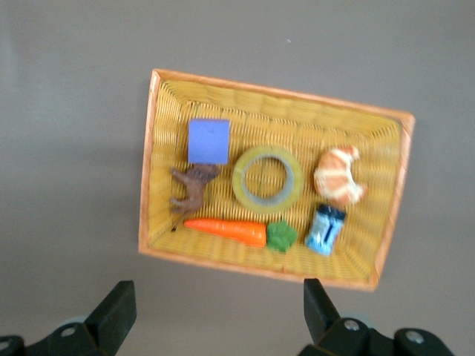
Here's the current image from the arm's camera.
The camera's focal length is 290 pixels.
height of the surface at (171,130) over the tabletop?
2 cm
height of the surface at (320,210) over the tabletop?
2 cm
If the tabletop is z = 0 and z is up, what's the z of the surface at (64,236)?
0 cm
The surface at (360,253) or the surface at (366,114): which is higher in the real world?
the surface at (366,114)
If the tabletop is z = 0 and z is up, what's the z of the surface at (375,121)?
5 cm
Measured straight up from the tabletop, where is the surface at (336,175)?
3 cm
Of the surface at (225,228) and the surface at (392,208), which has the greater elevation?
the surface at (392,208)
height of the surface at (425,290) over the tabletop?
0 cm
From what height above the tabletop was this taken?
48 cm
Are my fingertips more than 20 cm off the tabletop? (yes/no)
yes
